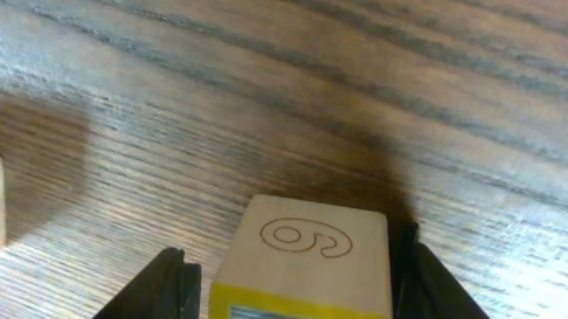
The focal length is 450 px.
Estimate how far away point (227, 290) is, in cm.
7.4
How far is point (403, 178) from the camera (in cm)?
9.4
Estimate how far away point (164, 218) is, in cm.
11.1
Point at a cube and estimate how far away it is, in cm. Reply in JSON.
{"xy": [300, 290], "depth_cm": 7.4}
